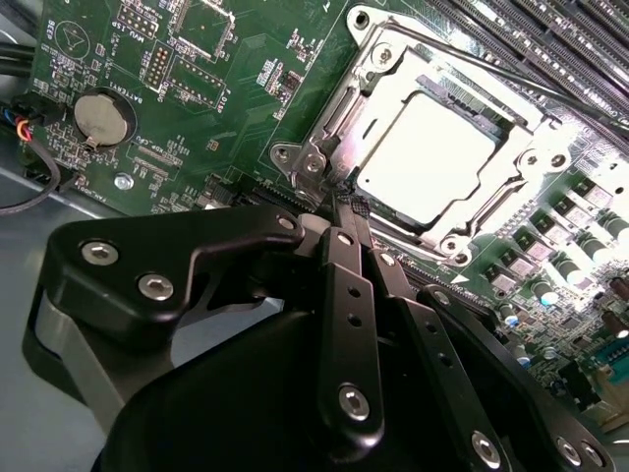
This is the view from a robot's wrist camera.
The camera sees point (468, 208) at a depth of 0.159 m.
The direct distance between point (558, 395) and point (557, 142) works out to 0.153 m.
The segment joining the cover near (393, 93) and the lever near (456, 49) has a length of 0.026 m.
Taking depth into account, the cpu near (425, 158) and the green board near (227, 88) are 0.079 m apart.
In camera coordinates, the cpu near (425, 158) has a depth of 0.147 m.
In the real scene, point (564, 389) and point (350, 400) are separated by 0.210 m, point to point.
